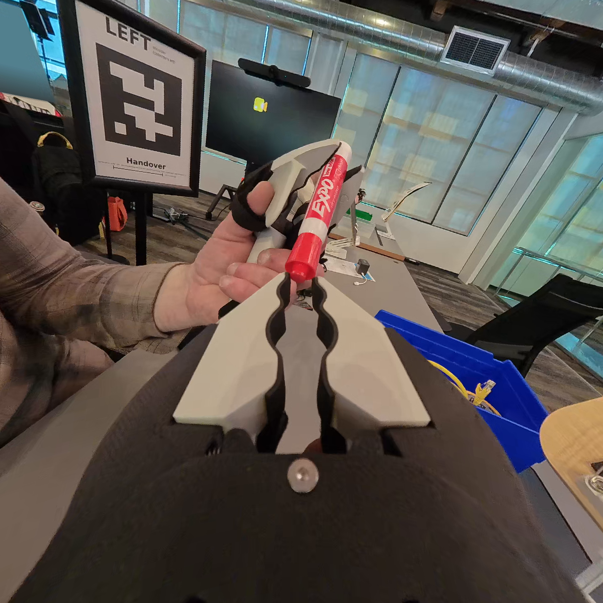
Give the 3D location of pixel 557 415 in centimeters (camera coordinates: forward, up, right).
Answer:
(26.1, -11.8, 26.4)

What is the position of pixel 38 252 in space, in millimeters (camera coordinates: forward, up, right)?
(282, 54, -293)

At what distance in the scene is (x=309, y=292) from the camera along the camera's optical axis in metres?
0.869

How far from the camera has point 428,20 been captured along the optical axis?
3.376m

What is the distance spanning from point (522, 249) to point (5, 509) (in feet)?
18.785

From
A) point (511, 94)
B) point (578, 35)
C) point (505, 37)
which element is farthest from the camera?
point (511, 94)

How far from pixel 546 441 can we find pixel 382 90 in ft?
17.338

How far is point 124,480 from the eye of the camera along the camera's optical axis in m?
0.052

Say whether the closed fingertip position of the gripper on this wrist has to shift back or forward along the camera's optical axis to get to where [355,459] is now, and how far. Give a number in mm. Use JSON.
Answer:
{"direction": "back", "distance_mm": 100}

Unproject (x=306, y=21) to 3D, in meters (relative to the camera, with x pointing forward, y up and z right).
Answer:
(3.394, 3.761, 0.074)

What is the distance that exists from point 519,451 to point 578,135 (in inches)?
204.50

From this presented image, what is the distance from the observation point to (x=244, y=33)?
402.2 cm

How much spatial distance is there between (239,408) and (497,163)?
226.05 inches

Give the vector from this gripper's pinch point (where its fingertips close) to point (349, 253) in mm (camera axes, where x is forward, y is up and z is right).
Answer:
(1427, 286, 297)

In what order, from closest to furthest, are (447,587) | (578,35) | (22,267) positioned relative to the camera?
(447,587), (22,267), (578,35)

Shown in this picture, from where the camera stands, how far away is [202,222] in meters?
3.576

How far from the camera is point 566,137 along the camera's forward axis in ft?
11.820

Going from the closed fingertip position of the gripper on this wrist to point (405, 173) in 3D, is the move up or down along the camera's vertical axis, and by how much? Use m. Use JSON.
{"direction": "up", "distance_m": 2.253}

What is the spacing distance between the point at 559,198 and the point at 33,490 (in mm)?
6166

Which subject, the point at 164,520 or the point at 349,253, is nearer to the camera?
the point at 164,520

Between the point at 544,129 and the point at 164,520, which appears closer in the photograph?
the point at 164,520

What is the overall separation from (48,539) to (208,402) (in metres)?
0.299

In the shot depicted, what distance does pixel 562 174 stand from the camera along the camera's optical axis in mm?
3742

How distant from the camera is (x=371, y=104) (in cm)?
415.4

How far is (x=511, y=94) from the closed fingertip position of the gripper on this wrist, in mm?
5683

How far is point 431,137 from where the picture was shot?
4200mm

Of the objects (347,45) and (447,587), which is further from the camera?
(347,45)
